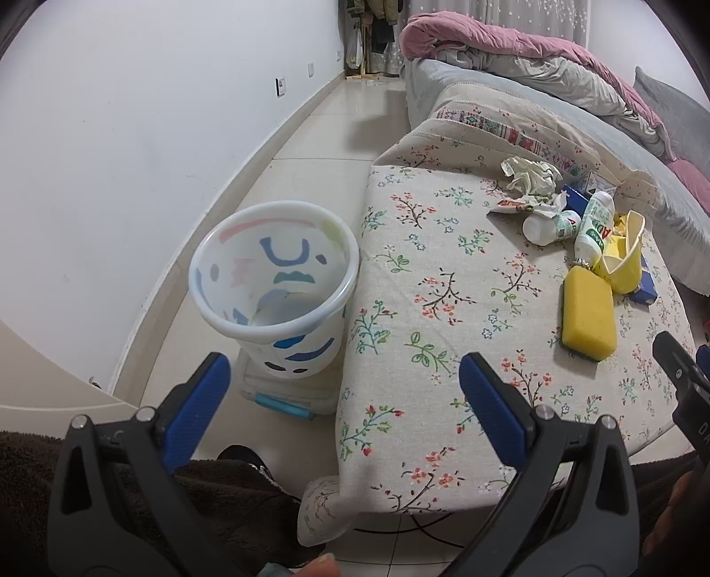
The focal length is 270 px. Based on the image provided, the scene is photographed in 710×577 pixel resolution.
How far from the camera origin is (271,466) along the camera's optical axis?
1.295ft

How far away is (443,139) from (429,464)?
1.213ft

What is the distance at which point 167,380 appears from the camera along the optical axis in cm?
49.0

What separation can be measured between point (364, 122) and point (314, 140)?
34.4 centimetres

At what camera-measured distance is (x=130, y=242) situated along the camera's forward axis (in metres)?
0.441

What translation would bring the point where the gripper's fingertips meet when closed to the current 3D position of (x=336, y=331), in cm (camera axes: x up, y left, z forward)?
(-2.8, 0.9, 19.9)

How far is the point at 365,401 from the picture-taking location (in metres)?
0.178

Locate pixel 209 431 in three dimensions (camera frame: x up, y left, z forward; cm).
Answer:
(-29.8, 26.4, 43.1)

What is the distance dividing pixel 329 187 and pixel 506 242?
70.9cm

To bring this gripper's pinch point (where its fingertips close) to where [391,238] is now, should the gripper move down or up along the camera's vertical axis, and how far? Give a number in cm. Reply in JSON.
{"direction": "up", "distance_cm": 7.6}

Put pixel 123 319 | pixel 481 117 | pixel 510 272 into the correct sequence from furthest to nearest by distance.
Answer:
pixel 123 319
pixel 481 117
pixel 510 272

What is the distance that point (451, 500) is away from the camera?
0.127 meters

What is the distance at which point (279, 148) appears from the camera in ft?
3.557

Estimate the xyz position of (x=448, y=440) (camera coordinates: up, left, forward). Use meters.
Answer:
(-0.111, -0.072, 0.155)

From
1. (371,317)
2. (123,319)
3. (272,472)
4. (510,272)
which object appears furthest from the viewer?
(123,319)

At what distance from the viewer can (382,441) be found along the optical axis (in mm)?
159

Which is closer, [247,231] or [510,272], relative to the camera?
[510,272]

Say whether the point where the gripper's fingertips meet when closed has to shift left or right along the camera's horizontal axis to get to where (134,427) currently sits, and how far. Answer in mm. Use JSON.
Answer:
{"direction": "left", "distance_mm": 59}

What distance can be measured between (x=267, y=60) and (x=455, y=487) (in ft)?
4.209

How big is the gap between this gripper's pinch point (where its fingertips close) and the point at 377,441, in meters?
0.082

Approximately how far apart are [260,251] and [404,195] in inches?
8.38

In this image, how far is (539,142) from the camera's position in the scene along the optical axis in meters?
0.294

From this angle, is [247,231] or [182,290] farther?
[182,290]

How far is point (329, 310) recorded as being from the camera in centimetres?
24.2

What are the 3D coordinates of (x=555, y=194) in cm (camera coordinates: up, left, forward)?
(13.6, -33.9, 32.5)

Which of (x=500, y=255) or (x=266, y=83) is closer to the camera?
(x=500, y=255)

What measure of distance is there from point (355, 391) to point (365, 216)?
0.638 feet
